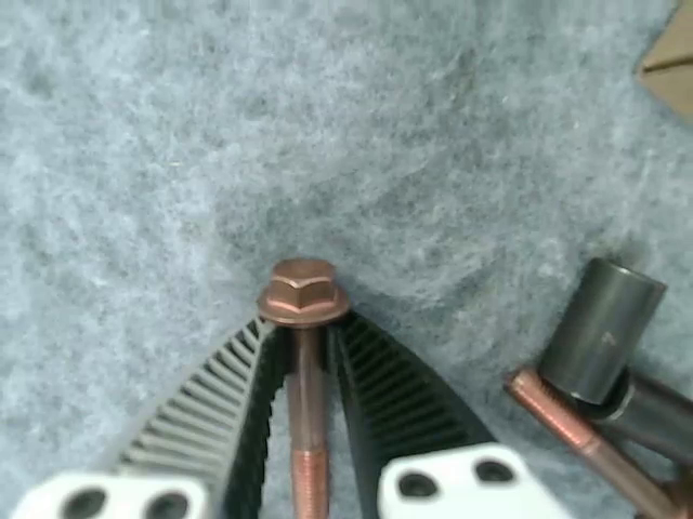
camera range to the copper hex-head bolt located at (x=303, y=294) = 0.108 metres
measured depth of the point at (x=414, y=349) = 0.127 metres
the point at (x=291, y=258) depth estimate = 0.116 metres
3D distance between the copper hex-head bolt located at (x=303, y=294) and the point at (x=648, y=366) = 0.095 metres
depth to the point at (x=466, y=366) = 0.128 metres
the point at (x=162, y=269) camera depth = 0.111 metres
